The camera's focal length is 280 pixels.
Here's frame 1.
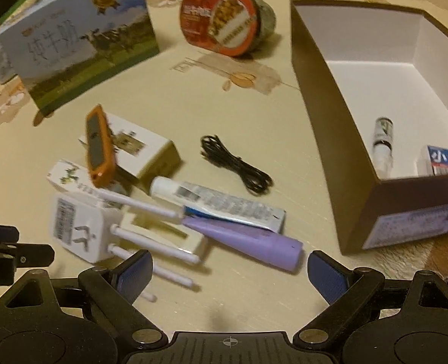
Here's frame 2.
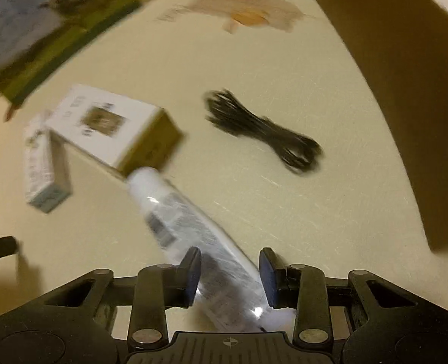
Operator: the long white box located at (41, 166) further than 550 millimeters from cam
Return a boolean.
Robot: False
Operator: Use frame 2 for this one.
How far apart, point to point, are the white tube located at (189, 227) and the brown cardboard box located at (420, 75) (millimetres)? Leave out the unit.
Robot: 155
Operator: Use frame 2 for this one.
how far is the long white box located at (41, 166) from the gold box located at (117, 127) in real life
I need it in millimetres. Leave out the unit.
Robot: 101
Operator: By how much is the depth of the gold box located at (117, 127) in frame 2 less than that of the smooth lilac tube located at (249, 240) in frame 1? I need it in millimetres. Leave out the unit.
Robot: 35
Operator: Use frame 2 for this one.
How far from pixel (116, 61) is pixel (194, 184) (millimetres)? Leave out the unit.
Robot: 232
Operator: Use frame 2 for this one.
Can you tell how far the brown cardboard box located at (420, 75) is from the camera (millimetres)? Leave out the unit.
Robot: 122
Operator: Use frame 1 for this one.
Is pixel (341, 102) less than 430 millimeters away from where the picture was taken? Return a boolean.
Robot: True
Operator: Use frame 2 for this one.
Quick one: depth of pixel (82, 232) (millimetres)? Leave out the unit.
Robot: 221
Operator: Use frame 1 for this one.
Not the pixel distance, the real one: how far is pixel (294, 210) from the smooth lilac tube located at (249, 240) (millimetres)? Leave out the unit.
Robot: 72
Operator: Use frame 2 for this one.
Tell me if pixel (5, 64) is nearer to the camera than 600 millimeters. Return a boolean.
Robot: True
